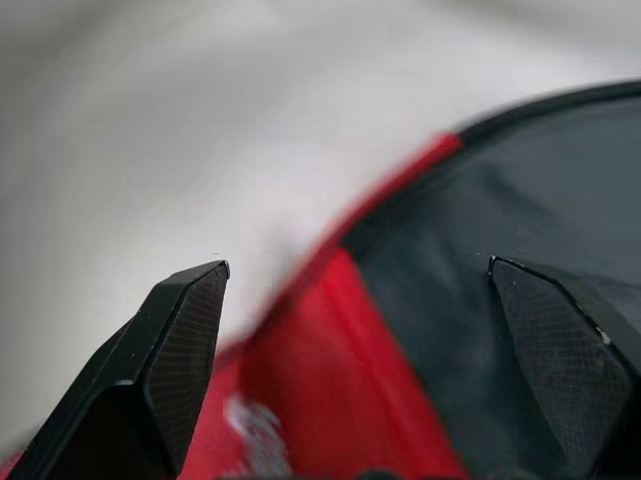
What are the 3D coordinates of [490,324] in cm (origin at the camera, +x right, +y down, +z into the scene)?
(4.2, 2.1, 9.9)

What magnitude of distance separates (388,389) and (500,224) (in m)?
0.057

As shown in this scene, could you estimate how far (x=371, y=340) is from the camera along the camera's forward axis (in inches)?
4.06

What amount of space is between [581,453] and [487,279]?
46 millimetres

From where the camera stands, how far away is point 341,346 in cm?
10.3

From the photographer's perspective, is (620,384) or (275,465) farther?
(275,465)

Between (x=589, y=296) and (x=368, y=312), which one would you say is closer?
(x=589, y=296)

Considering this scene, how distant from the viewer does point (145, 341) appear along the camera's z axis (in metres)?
0.063

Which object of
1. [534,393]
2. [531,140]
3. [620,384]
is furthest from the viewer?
[531,140]

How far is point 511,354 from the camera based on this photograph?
0.307ft

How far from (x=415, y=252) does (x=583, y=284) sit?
4.5 centimetres

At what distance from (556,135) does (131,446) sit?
13.7 centimetres

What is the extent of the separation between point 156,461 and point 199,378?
0.017m

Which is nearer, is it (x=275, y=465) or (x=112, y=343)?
(x=112, y=343)

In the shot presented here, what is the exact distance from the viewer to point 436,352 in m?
0.102

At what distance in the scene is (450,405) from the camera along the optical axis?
95mm

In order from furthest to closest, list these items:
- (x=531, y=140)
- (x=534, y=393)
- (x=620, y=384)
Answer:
(x=531, y=140)
(x=534, y=393)
(x=620, y=384)

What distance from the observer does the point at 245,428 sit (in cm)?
9.8

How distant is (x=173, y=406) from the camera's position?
6.6cm

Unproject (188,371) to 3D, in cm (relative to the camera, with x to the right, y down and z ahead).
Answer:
(-2.4, 2.4, 7.4)

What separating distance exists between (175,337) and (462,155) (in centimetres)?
9.9

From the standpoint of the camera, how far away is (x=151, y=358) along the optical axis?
0.200 ft

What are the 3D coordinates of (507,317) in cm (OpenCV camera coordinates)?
(4.4, 1.8, 9.6)
